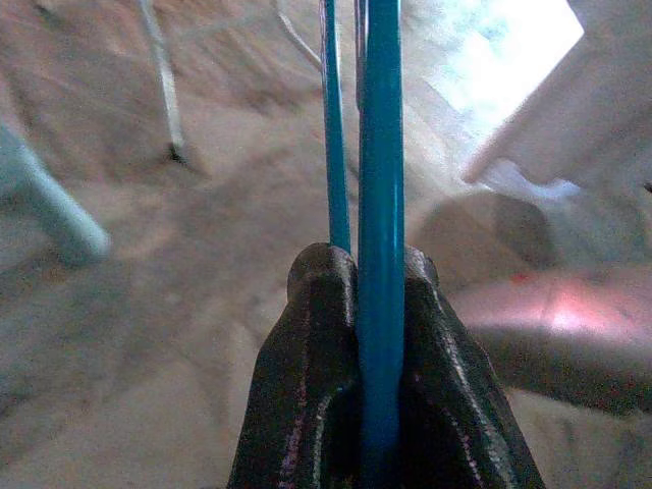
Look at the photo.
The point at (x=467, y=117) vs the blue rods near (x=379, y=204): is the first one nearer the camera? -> no
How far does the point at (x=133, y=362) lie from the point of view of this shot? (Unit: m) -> 0.712 m
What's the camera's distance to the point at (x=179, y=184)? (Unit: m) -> 0.894 m
